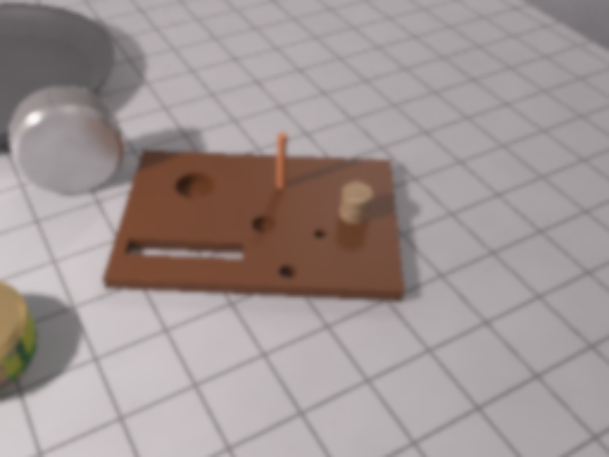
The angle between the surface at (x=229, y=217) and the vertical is 90 degrees.
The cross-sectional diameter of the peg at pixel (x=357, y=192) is 1 inch.
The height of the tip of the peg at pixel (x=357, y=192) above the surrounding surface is 1 inch.
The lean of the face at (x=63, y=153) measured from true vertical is 0 degrees.
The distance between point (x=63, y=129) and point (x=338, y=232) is 9 inches.
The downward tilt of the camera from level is 44 degrees.
